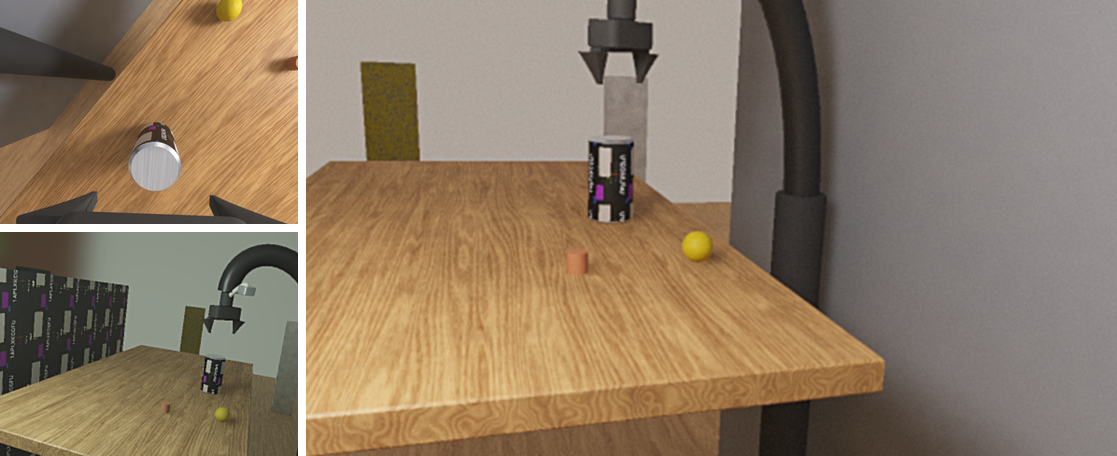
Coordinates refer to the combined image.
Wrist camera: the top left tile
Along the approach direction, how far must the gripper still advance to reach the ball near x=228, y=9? 6.2 inches
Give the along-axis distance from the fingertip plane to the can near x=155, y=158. 3.0 inches
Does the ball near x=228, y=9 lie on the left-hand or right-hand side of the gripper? Right
